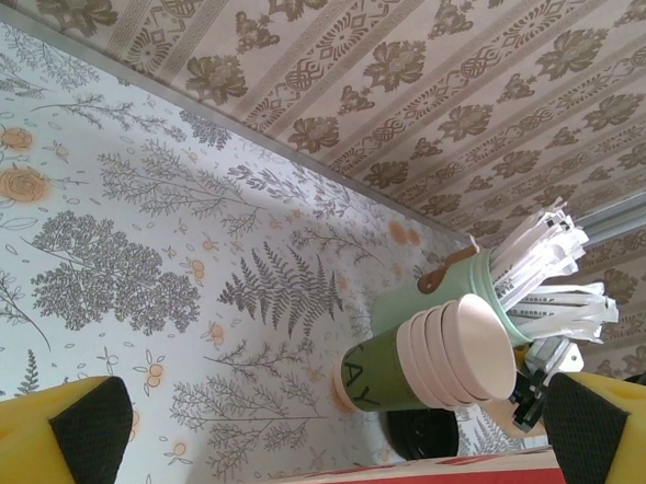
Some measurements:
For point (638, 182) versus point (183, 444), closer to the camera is point (183, 444).
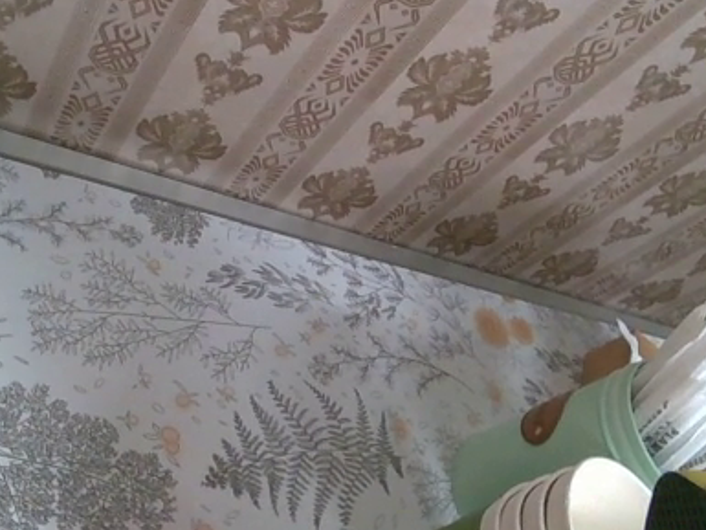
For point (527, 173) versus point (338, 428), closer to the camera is point (338, 428).
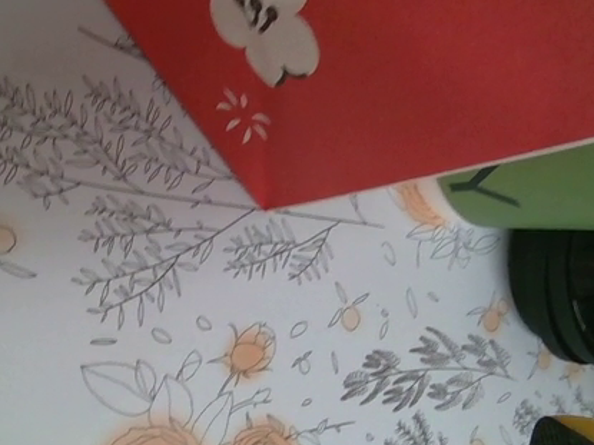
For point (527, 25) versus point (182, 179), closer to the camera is point (527, 25).
